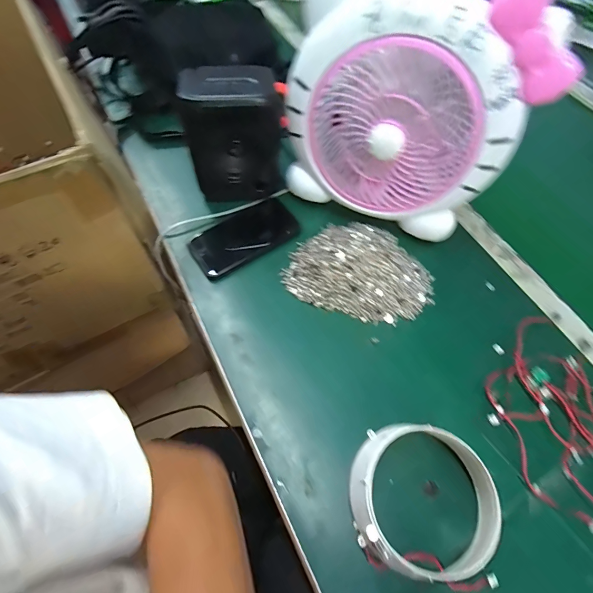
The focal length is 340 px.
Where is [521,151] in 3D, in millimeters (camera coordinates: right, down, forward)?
(658, -425, 1003)

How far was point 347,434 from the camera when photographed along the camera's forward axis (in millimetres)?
361

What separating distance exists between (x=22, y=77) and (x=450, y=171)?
92.2 centimetres

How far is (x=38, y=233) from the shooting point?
368 millimetres

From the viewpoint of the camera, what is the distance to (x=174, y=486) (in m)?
0.257

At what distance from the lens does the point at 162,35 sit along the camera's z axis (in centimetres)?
55.3

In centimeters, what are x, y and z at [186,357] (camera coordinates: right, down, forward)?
(-32.0, 17.9, 99.8)

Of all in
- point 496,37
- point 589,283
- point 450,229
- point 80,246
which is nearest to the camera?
point 496,37

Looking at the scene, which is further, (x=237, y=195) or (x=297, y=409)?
(x=237, y=195)

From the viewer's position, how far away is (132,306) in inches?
22.29

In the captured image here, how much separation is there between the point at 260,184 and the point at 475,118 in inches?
10.67

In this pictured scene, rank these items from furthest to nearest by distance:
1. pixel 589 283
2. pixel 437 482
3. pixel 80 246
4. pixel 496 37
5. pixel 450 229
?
pixel 589 283
pixel 450 229
pixel 80 246
pixel 437 482
pixel 496 37

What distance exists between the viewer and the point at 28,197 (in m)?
0.333

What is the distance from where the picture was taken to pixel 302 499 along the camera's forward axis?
0.335 metres

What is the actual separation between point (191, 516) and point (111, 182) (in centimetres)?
34.5

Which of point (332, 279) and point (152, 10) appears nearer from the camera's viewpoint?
point (332, 279)

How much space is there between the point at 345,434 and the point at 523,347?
0.238 m

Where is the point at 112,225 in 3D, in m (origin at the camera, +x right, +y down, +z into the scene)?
(-0.223, -0.087, 0.415)

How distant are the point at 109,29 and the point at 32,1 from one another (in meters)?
0.718

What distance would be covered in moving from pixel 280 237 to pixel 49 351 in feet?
1.328

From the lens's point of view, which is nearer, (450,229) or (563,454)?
(563,454)

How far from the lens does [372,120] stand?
14.79 inches

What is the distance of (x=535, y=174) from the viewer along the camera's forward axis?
1.015 m
